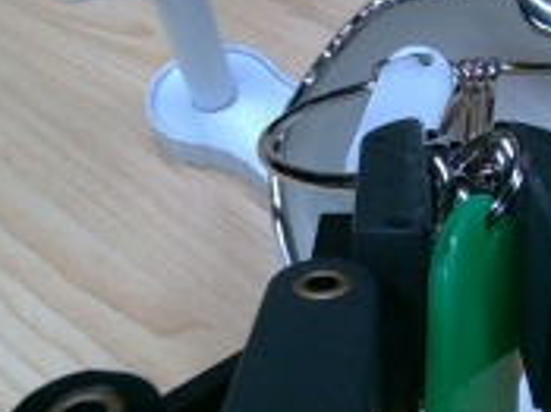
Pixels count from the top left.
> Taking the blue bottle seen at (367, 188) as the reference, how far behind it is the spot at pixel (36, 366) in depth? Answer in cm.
no blue bottle visible
> How much distance separates the camera from the spot at pixel (316, 356)? Answer in cm.
6.4
